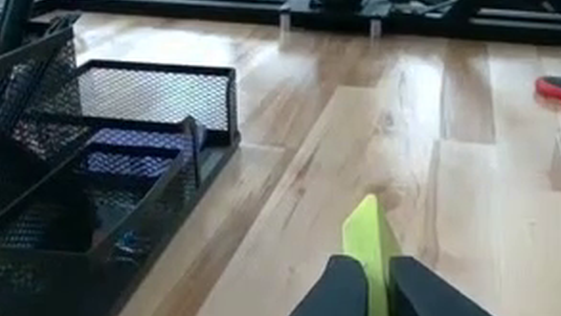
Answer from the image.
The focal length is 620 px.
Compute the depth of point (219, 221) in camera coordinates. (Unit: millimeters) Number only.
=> 345
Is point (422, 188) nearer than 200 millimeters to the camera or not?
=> no
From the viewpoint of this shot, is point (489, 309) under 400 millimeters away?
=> yes
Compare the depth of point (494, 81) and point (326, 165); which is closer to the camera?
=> point (326, 165)
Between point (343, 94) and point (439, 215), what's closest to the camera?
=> point (439, 215)
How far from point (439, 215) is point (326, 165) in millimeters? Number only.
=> 91
